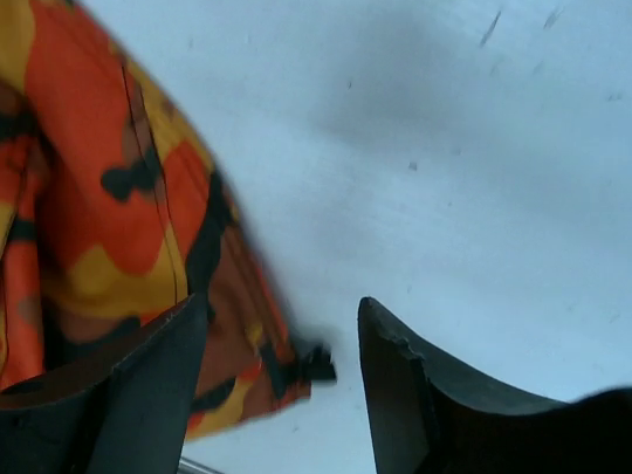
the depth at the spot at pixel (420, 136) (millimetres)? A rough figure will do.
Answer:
228 mm
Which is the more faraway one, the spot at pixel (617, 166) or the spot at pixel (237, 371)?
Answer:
the spot at pixel (237, 371)
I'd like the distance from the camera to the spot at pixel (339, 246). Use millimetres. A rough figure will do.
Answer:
262 mm
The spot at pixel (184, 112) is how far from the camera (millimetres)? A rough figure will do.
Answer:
243 mm
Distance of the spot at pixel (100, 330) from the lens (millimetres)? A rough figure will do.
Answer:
266 mm
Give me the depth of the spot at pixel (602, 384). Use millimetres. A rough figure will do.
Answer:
272 mm
